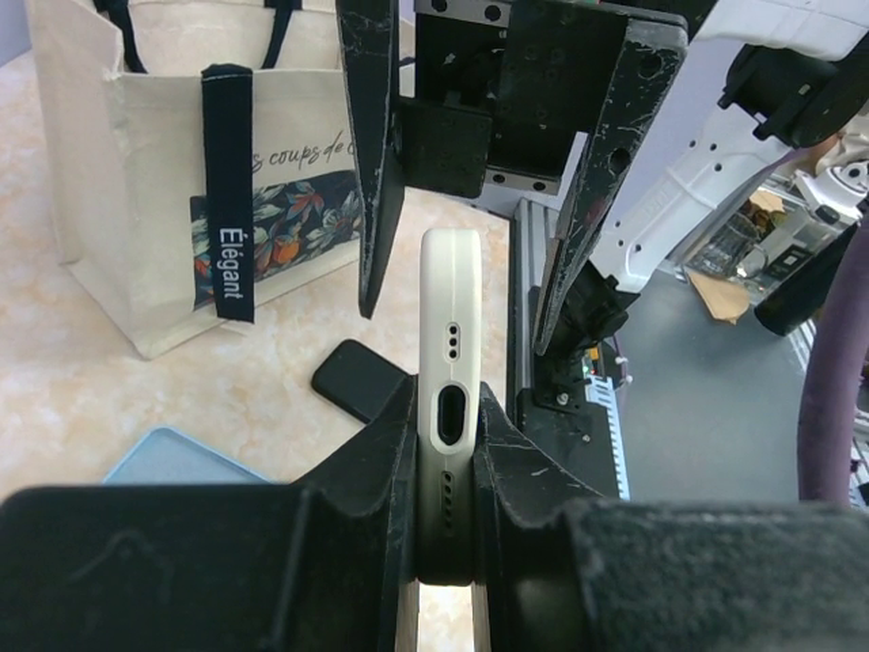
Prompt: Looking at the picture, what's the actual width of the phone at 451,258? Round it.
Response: 0.01 m

